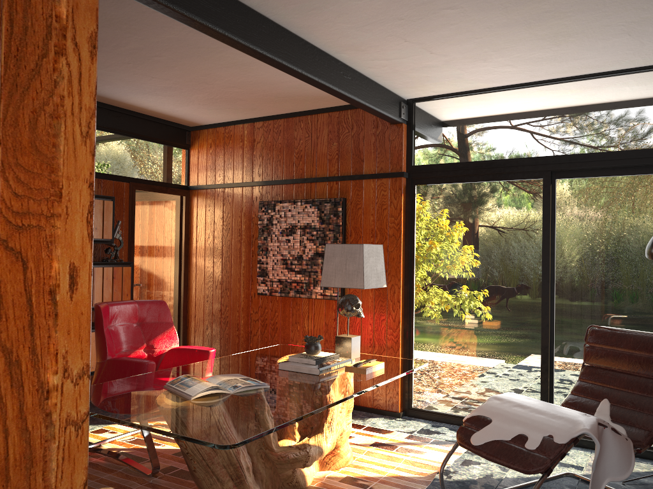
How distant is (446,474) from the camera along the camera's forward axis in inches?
133

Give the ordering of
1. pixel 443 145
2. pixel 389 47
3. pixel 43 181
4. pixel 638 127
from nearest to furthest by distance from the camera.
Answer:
1. pixel 43 181
2. pixel 389 47
3. pixel 638 127
4. pixel 443 145

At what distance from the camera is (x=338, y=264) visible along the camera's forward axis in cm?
353

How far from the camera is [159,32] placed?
329cm

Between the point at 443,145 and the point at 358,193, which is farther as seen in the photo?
the point at 358,193

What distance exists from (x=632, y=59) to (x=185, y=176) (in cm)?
406

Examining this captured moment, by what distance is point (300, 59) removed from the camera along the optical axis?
3.32 m

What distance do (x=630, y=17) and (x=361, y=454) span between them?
2.98 metres

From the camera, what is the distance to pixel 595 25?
309 centimetres

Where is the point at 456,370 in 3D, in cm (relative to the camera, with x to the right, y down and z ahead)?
(101, 98, 437)

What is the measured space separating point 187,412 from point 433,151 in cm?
296

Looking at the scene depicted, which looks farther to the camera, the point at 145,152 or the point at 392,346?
the point at 145,152

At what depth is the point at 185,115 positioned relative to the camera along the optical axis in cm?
530

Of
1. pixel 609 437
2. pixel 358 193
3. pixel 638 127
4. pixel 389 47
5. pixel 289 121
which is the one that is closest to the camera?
pixel 609 437

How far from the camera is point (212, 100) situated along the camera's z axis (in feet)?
15.7

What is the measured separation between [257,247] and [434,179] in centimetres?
180

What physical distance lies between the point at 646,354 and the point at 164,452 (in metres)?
2.96

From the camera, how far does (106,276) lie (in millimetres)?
4580

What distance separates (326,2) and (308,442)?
2.36 metres

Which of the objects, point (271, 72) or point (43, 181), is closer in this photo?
point (43, 181)

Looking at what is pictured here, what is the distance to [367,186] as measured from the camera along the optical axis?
4.72m

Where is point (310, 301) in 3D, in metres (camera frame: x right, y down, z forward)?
(-0.14, 0.50, 4.99)

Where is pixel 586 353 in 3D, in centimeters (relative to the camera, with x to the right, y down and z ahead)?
(160, 67, 348)
